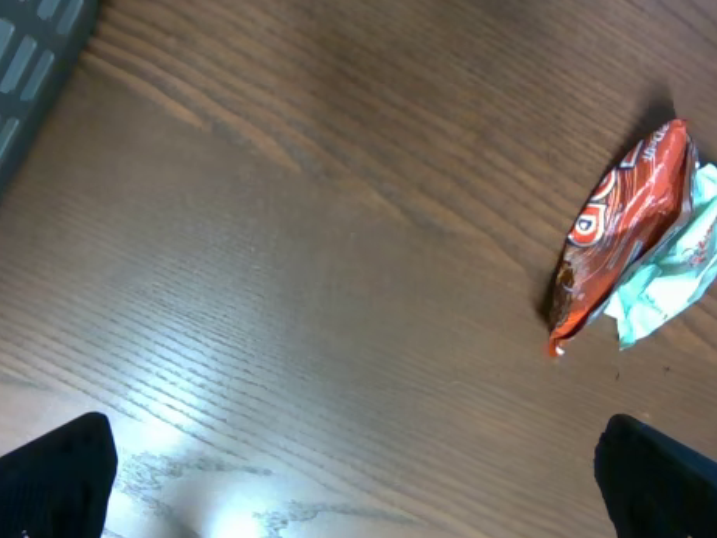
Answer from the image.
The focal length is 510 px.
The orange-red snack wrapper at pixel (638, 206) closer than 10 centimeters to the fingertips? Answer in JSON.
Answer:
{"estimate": false}
